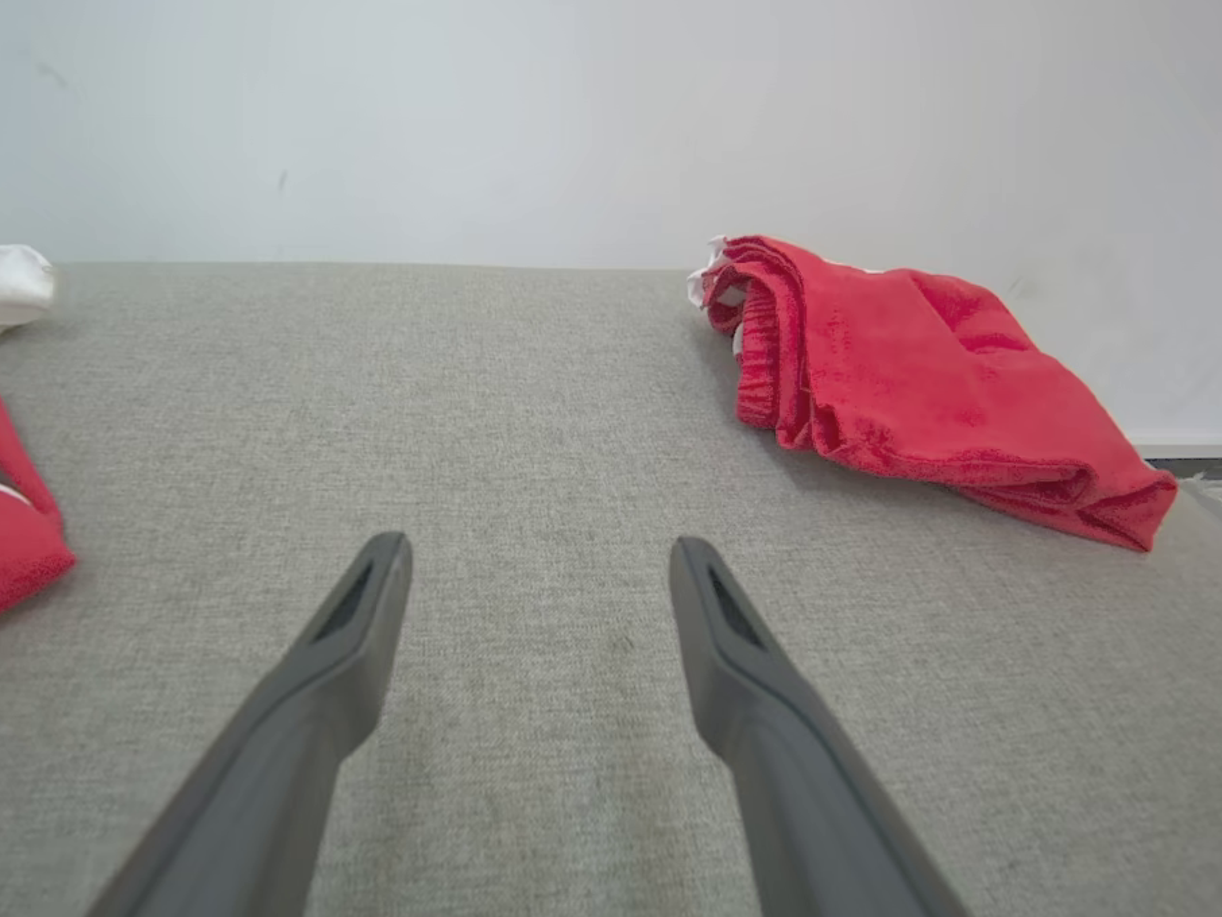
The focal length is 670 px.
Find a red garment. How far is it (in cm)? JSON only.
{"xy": [900, 380], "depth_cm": 22.7}
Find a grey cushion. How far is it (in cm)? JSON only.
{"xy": [1126, 724], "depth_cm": 16.8}
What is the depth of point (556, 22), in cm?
48.8
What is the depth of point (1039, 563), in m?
0.213
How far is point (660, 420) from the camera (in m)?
0.252
